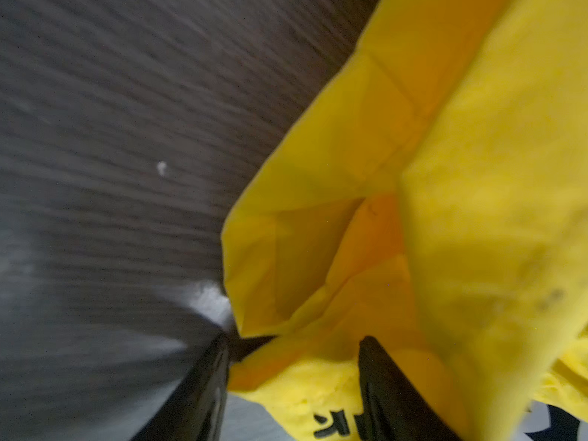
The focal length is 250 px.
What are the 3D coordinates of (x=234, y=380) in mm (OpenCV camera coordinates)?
(-22, 54, 93)

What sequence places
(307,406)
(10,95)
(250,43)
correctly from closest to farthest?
(10,95) → (250,43) → (307,406)

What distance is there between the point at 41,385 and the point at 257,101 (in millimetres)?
95

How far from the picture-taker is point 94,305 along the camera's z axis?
0.225 feet

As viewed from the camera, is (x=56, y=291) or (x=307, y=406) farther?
(x=307, y=406)

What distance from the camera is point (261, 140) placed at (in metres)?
0.079

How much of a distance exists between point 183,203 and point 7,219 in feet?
0.119

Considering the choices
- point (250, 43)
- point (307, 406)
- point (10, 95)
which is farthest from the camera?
point (307, 406)

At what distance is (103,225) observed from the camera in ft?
0.209

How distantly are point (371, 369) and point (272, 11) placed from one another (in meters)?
0.105

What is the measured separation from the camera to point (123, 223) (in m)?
0.066

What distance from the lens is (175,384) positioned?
0.091 meters

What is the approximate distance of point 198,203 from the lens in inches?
2.96

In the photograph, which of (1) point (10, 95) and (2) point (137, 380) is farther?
(2) point (137, 380)

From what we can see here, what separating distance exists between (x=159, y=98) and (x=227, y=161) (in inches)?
0.91

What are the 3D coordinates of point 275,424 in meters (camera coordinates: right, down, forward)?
(-0.009, 0.097, 0.132)

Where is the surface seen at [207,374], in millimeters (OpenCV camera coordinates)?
(-25, 42, 75)

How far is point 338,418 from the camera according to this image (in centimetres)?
10.9

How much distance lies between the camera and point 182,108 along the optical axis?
0.064 metres

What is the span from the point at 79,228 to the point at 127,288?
20 millimetres

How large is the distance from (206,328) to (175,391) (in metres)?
0.024

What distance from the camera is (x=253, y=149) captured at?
0.079 meters
